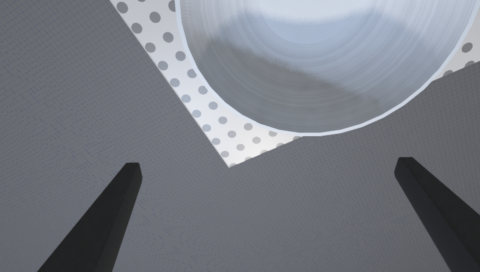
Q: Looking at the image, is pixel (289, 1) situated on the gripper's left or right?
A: Right for pixel (289, 1).
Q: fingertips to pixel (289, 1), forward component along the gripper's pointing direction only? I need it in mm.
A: Estimated 179 millimeters.
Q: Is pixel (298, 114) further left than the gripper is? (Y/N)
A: N
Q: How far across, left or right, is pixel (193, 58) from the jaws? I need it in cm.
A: Maybe 3.9 centimeters to the left.
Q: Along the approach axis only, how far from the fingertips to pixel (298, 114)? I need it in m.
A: Roughly 0.141 meters ahead of the tips.
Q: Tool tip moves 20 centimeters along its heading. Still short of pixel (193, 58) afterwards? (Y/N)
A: N
